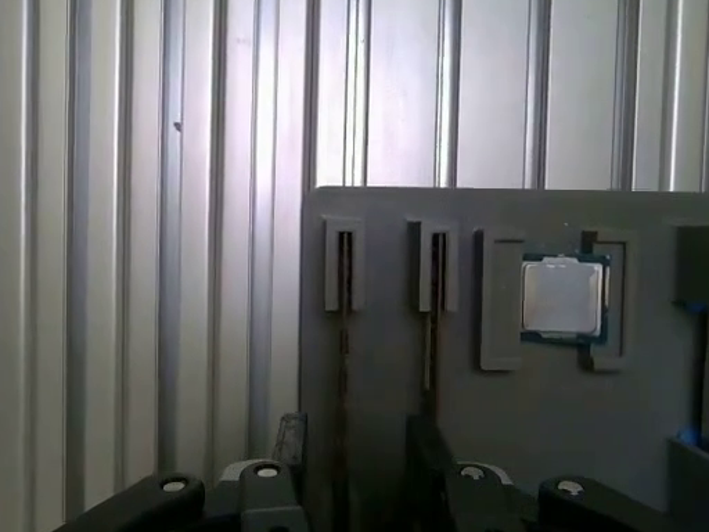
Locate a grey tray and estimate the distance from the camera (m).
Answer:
(540, 409), 0.239 m

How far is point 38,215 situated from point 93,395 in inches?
3.20

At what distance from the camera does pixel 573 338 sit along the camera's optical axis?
0.758ft

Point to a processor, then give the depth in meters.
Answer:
[562,298], 0.229 meters

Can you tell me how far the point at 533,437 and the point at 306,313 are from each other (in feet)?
0.364

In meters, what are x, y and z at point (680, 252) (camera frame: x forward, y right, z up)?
(0.239, 0.138, 0.006)

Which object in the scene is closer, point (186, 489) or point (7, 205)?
point (186, 489)

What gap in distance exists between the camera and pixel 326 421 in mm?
231

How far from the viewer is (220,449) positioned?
236 millimetres

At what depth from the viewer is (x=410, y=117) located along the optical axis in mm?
237

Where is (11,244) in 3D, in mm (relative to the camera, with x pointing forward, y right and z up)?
(224, -147, 9)

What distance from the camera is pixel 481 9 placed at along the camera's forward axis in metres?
0.237

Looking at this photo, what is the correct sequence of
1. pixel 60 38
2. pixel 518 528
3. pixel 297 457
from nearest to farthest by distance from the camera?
pixel 518 528 < pixel 297 457 < pixel 60 38

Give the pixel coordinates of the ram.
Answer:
(341, 340)

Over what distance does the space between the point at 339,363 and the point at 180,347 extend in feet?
0.227

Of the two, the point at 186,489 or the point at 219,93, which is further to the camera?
the point at 219,93

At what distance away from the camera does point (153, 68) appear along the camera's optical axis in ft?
0.744

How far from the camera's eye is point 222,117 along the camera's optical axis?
230mm

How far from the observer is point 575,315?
22.9 cm

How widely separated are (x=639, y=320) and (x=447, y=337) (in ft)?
0.272
